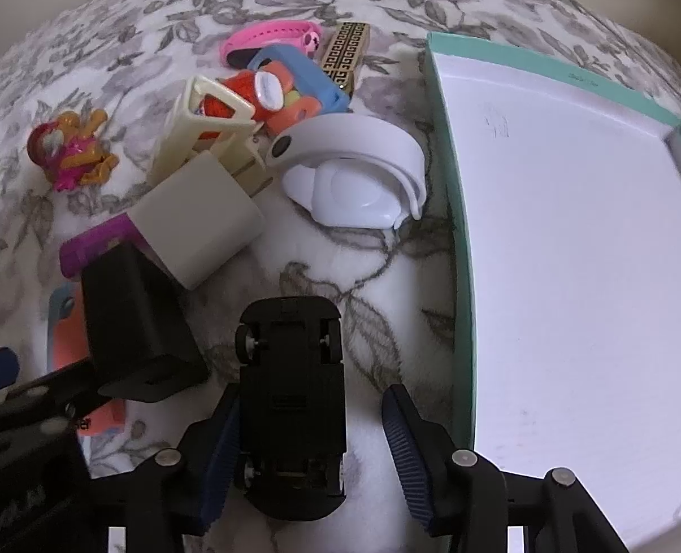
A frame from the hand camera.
How far is the black charger block at pixel <137, 321> from me, looking through this camera (cm)? Format: JSON -> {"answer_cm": 9.5}
What's the distance to the teal-rimmed white tray at pixel <454, 185> from the camera position (cm)? Format: JSON -> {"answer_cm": 12.5}
Which would the camera see as farther away: the upside-down black toy car at pixel <290, 411> or the point at <402, 335>? Format: JSON -> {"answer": "point at <402, 335>"}
Length of the straight line joining the teal-rimmed white tray at pixel <454, 185> and the white charger at pixel <199, 225> (cm)? Format: JSON -> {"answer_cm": 9.7}
Please tell me the depth of the white charger at pixel <199, 225> as seen from the camera. [cm] Format: JSON -> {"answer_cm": 12.1}
